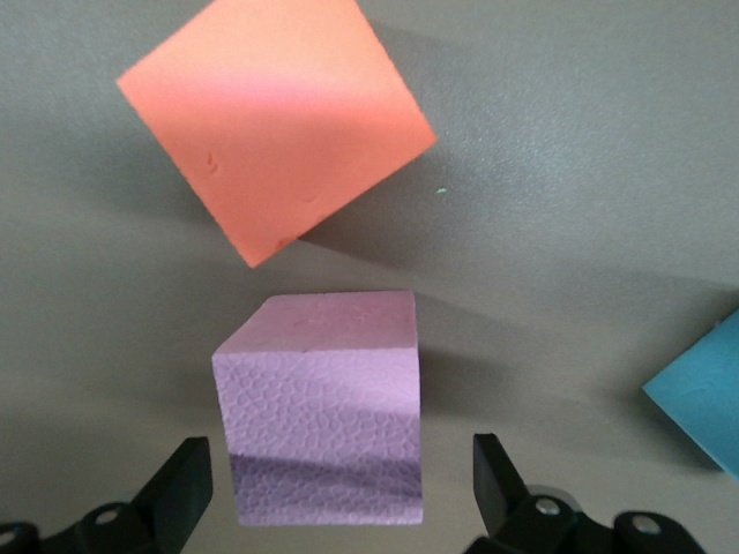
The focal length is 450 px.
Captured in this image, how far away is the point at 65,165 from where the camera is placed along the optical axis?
0.176 m

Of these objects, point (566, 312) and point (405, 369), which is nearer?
point (405, 369)

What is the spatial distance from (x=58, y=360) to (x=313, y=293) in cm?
12.1

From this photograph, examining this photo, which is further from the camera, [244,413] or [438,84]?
[438,84]

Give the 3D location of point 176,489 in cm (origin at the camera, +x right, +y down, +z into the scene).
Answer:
(-5.4, 5.8, 12.2)

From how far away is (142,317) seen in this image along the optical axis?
19.0 centimetres

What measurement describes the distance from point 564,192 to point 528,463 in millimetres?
119

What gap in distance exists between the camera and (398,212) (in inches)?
6.85

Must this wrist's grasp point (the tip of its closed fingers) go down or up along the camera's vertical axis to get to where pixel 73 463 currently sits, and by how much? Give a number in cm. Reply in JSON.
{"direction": "down", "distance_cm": 2.8}

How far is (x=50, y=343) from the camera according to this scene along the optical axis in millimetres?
195

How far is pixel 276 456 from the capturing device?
0.428 ft

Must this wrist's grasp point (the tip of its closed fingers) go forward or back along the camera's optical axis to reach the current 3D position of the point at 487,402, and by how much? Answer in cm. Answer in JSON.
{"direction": "forward", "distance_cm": 2.8}

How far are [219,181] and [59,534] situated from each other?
93mm

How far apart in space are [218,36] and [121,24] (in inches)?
3.30

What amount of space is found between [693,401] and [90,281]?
0.242 metres

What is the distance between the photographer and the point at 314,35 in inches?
4.21

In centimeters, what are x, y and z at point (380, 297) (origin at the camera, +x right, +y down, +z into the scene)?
(0.3, 0.7, 17.4)

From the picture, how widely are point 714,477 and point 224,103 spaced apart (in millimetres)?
244

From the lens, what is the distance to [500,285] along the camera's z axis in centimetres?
17.9

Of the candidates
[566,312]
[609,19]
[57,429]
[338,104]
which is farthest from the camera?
[57,429]

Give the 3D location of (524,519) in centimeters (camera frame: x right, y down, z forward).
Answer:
(3.4, 5.4, 10.0)

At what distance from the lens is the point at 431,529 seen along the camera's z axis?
20.9cm

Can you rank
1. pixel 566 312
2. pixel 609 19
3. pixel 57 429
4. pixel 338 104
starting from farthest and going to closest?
pixel 57 429, pixel 566 312, pixel 609 19, pixel 338 104

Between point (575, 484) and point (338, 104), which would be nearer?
point (338, 104)

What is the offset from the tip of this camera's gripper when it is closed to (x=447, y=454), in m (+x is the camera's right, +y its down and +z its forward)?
(0.044, 0.019, 0.035)

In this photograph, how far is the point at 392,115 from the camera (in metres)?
0.111

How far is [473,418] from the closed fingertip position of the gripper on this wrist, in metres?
0.063
